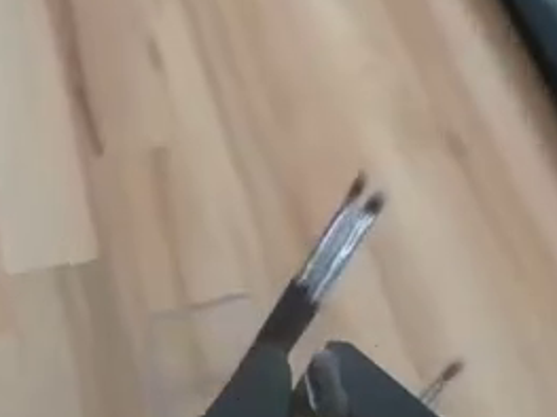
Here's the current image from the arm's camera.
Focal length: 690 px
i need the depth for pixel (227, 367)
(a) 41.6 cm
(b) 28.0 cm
(b) 28.0 cm
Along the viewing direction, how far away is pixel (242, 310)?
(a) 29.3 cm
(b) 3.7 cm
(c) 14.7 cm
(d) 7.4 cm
(a) 29.3 cm
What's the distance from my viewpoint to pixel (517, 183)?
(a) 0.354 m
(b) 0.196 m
(a) 0.354 m
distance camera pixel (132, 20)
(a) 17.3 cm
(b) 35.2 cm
(b) 35.2 cm
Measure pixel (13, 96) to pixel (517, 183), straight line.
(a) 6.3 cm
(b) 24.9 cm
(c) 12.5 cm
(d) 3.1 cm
(b) 24.9 cm
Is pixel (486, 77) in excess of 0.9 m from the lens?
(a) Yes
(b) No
(b) No
